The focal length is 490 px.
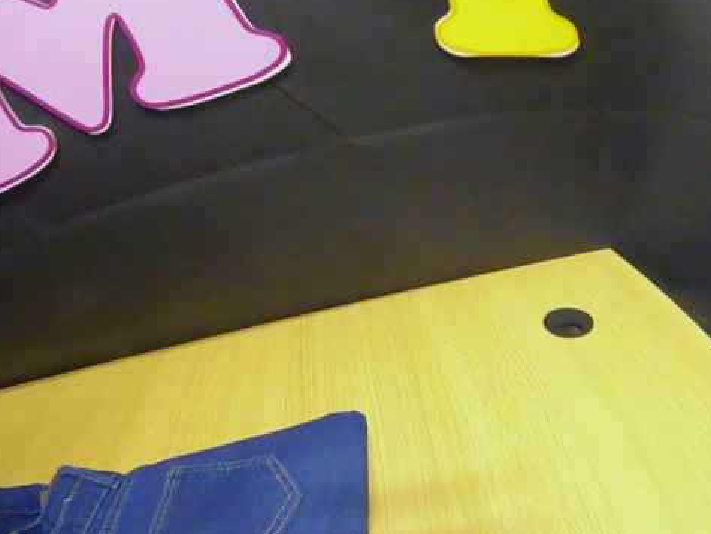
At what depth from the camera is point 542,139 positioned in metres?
0.49

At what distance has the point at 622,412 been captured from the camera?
34.6 cm

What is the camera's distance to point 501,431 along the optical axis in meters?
0.36

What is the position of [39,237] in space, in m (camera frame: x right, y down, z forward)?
(-0.340, -0.055, 0.447)

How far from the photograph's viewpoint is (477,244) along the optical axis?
559 millimetres

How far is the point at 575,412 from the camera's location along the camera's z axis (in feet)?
1.18

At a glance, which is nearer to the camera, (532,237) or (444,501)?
(444,501)

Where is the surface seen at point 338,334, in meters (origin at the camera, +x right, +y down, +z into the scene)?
(-0.019, 0.086, 0.541)

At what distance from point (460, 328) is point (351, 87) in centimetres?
29.2

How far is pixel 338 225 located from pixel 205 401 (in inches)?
10.35

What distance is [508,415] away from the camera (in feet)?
1.23

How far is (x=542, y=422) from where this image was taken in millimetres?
358

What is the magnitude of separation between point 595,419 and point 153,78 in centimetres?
50.5

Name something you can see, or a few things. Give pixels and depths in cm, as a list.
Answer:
- wooden table (607, 497): 27.6 cm
- dark round port (568, 322): 47.1 cm

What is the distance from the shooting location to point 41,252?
45.8 centimetres

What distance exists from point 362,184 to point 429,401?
25.0cm
